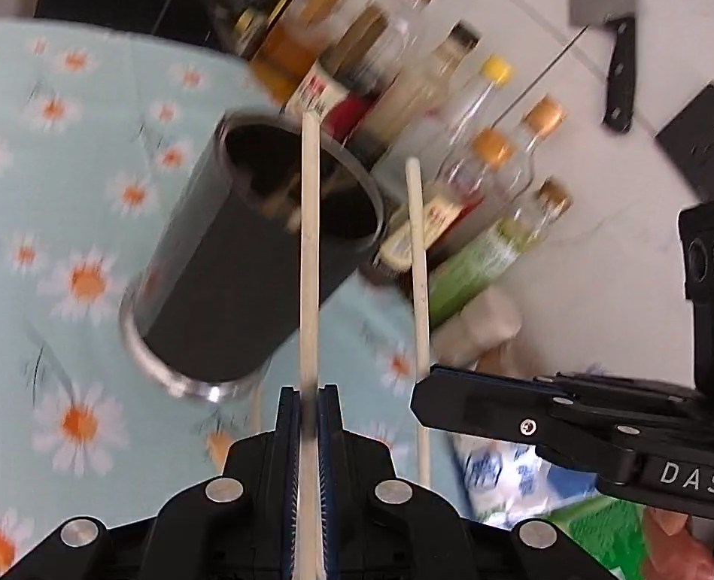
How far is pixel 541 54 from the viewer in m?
0.438

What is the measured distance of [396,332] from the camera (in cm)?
47.1

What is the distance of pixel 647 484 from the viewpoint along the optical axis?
0.100 meters

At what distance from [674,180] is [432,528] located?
0.425 metres

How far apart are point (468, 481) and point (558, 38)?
18.21 inches

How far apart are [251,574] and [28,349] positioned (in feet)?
0.853

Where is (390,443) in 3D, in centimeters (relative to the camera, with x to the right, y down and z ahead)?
(3.1, 13.1, 38.4)

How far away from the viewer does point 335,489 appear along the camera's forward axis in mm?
82

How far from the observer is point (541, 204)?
1.329 ft

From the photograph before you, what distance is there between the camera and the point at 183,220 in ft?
0.749

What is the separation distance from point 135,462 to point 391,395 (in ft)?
0.780

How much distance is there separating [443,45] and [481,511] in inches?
18.92

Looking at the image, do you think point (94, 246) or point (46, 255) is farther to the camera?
point (94, 246)

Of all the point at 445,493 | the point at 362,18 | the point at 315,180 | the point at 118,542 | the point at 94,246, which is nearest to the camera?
the point at 118,542

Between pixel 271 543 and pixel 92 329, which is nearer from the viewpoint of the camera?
pixel 271 543

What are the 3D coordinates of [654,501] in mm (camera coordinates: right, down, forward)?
(81, 55, 96)

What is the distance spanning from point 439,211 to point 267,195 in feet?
0.655

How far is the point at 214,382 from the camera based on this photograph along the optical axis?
0.999ft

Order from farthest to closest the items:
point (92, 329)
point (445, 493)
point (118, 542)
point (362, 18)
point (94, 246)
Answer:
point (362, 18), point (445, 493), point (94, 246), point (92, 329), point (118, 542)

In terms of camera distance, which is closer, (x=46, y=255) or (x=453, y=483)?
(x=46, y=255)

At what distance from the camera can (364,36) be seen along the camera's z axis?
0.489 m

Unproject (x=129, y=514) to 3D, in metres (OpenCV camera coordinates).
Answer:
(-0.132, 0.134, 0.228)

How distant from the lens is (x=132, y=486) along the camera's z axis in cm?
24.0
